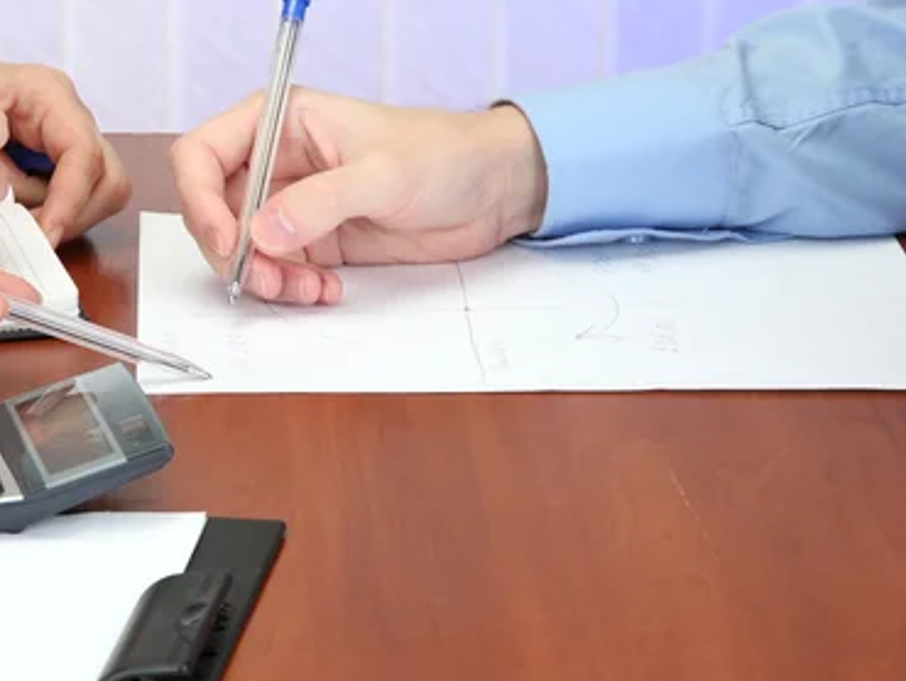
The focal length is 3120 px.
Q: Looking at the picture, what's the actual width of the shirt cuff at 637,150? No need to be exact. Reply in plain English.
A: Just about 0.07 m.
Q: How far does the camera sit from the shirt cuff at 637,150? No need to be exact. Reply in plain English.
A: 1.15 m.
Q: What's the distance from my viewpoint to the blue ballpoint pen at 275,94? No need to be exact. Reply in plain English.
A: I'd estimate 1.09 m.
